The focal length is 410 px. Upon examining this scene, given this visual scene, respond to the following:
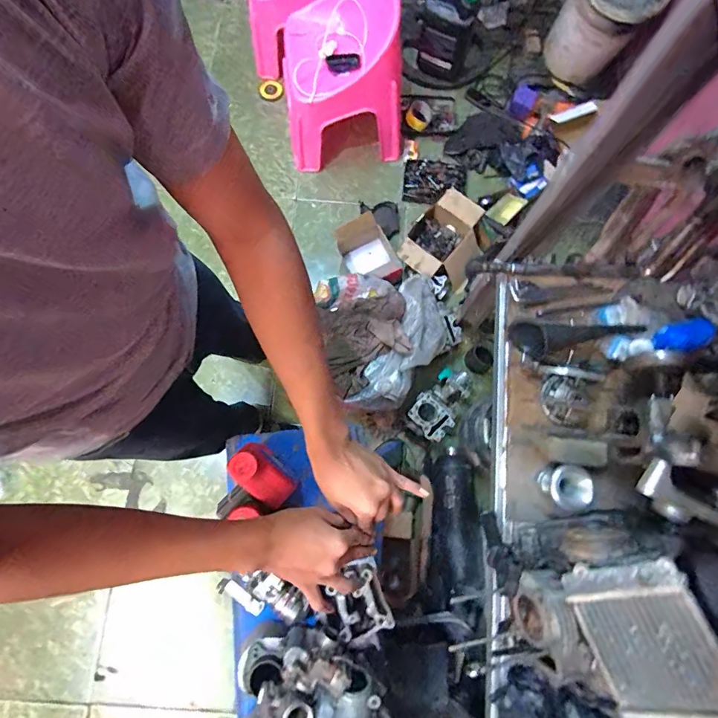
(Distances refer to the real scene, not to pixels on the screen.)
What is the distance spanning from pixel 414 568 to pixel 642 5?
1.811 meters

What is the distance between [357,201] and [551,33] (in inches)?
36.36

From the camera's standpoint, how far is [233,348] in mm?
989

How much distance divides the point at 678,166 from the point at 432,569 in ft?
3.407

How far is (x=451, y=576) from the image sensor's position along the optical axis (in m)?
1.088

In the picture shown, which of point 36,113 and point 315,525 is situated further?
point 315,525

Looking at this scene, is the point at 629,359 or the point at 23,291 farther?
the point at 629,359

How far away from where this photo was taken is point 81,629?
1143 mm

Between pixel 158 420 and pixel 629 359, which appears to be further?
pixel 629 359

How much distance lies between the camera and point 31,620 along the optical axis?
113.8cm

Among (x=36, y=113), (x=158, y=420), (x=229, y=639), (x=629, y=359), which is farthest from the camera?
(x=229, y=639)

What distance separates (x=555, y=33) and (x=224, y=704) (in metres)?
2.383

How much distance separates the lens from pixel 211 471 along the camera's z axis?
129.9cm

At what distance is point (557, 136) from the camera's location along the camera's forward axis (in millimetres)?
1424

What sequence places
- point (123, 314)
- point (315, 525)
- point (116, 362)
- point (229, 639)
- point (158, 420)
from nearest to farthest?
1. point (123, 314)
2. point (116, 362)
3. point (315, 525)
4. point (158, 420)
5. point (229, 639)

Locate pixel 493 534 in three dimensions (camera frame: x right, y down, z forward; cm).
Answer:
(24.4, 31.9, 75.3)

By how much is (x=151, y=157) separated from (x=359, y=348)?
0.905m

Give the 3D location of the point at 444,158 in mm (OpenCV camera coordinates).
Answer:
(313, -737, 1525)

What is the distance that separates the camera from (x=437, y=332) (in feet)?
4.159

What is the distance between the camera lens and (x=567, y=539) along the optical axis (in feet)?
2.163

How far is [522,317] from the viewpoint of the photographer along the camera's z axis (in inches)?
33.52

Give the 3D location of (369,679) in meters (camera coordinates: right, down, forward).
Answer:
(0.017, 0.533, 0.689)

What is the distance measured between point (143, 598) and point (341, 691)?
0.811 metres
